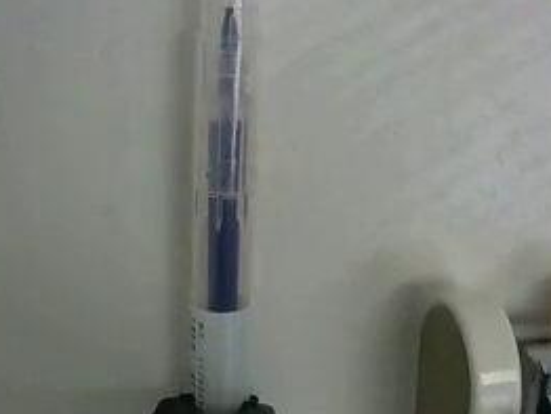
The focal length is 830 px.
point (137, 288) range from camera ... 14.0cm.
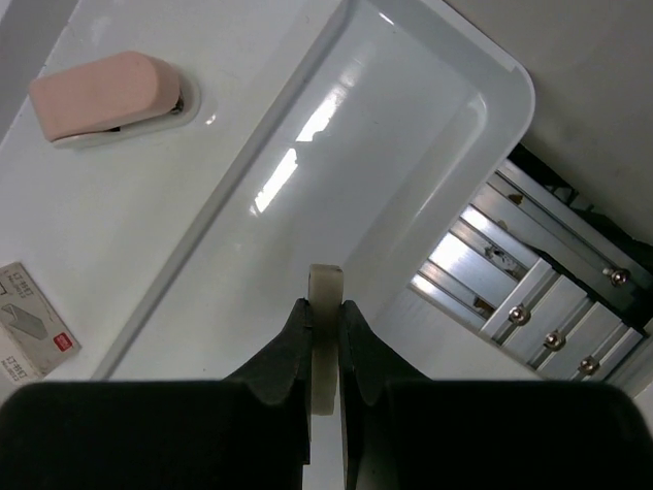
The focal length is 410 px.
point (290, 255) range from camera ... 21.0cm.
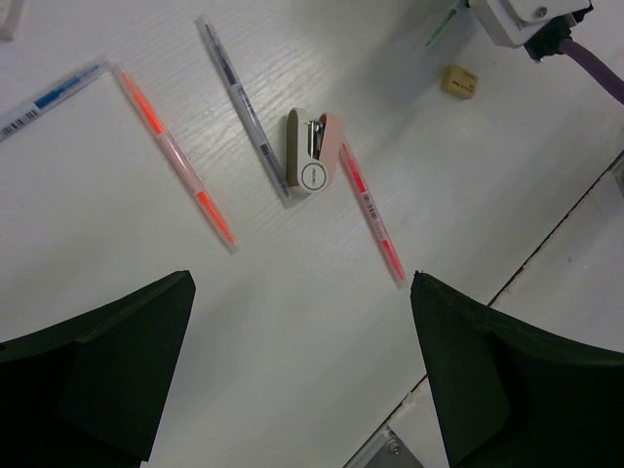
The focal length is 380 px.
point (494, 330) range from camera ... 8.7cm.
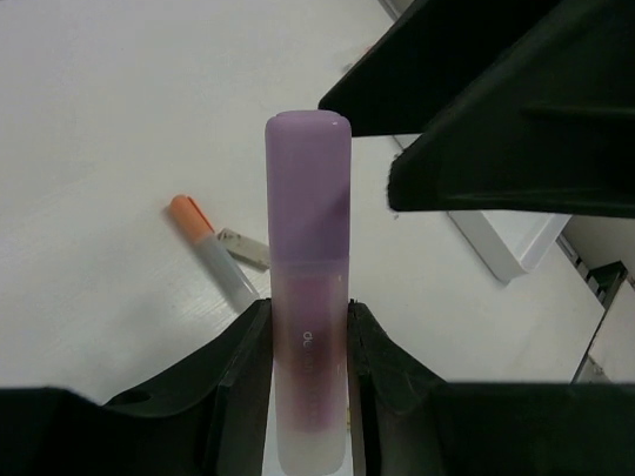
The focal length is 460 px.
point (585, 109) range from camera ... 10.4cm.
